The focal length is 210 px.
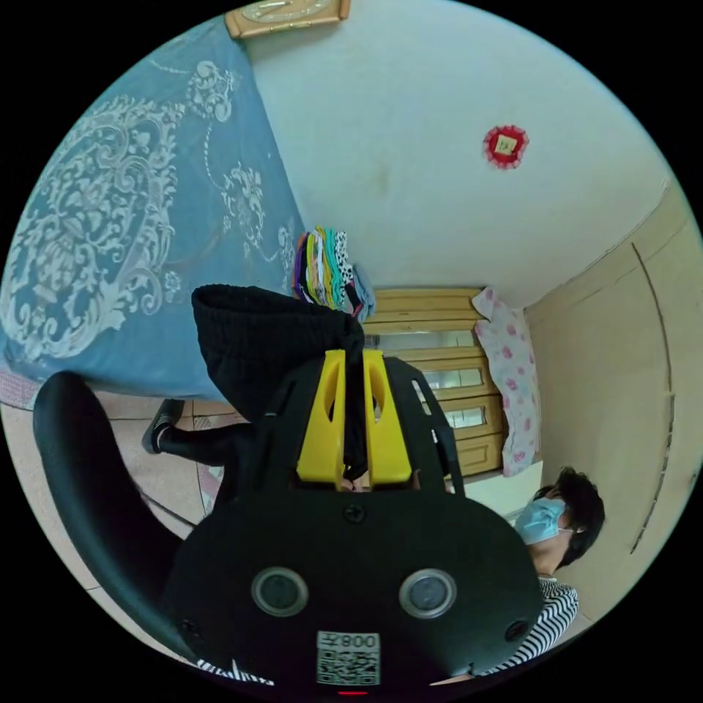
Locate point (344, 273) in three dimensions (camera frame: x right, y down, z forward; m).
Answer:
(-0.063, -0.542, 1.244)

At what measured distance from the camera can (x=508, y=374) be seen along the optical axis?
2310mm

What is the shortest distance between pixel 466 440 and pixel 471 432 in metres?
0.125

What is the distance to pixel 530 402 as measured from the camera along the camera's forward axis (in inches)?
88.38

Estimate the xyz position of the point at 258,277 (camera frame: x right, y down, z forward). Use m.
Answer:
(-0.420, -0.357, 0.804)

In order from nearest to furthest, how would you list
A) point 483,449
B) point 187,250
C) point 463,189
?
point 187,250, point 463,189, point 483,449

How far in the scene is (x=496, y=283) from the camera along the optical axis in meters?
2.341

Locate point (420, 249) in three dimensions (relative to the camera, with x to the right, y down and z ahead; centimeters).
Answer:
(65.3, -108.3, 181.5)

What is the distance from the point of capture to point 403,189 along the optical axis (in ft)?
3.789

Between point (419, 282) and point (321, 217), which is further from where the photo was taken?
point (419, 282)

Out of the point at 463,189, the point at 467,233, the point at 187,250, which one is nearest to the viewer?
the point at 187,250

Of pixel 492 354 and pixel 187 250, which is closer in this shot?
pixel 187 250

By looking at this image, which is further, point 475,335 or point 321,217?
point 475,335

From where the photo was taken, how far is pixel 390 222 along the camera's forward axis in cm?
149.1

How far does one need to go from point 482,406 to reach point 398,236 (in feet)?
7.172

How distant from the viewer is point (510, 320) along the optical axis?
97.24 inches

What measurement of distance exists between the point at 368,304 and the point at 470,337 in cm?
142.4

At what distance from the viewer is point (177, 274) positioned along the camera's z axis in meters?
0.368

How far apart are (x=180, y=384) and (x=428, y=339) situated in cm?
240.6

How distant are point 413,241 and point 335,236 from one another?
85.6cm

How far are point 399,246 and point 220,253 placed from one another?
1.685 meters

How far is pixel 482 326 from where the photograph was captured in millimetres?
2409

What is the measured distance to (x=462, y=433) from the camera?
7.276 ft
